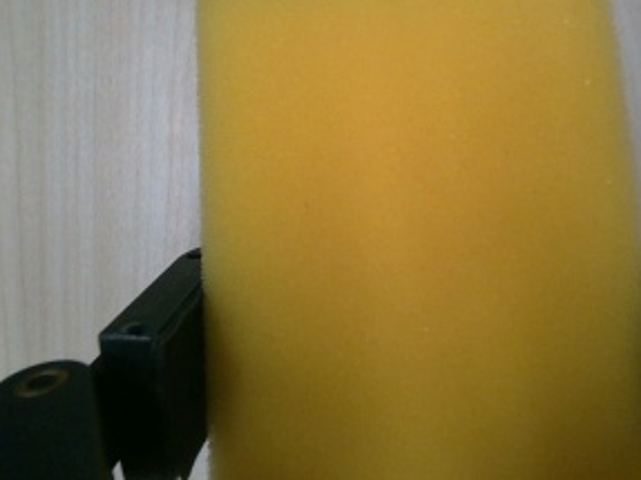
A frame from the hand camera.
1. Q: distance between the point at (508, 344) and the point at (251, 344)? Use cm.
3.7
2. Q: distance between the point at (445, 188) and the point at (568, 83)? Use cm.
2.5
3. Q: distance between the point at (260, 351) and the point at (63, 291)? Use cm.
9.1
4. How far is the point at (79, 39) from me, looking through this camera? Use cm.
14.9
